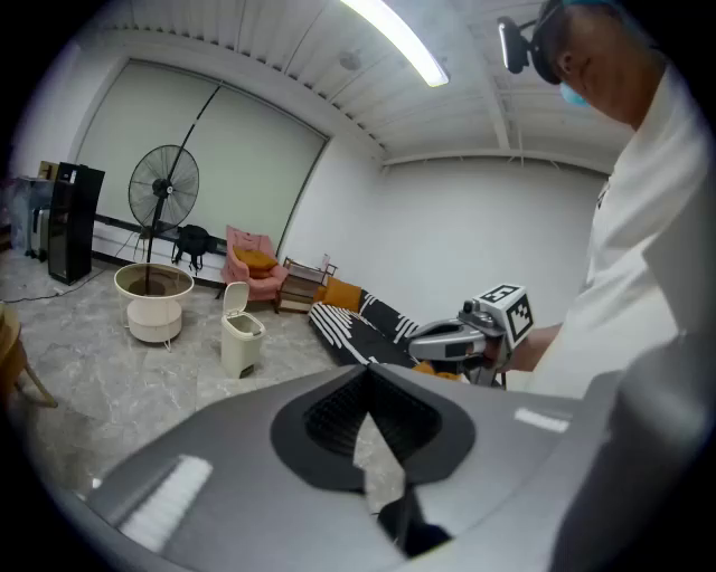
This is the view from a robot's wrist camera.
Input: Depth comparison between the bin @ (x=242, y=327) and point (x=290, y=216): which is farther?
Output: Point (x=290, y=216), I'd say.
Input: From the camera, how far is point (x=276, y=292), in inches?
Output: 80.8 in, roughly.
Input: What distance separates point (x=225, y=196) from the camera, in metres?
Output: Somewhere near 1.625 m.
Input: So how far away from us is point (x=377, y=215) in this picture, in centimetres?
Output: Maybe 248.4 cm.
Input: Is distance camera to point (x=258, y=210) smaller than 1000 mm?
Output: no
